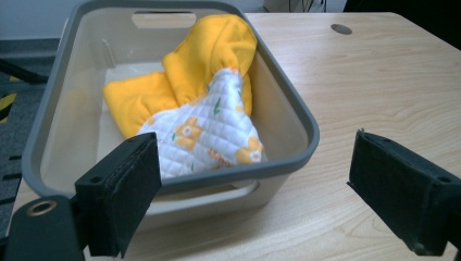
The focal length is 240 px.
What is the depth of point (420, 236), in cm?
6.5
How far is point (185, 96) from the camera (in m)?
0.236
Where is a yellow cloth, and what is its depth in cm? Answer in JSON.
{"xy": [217, 46], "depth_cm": 21.7}
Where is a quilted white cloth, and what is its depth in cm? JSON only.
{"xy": [207, 133], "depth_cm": 19.7}
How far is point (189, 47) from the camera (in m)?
0.253
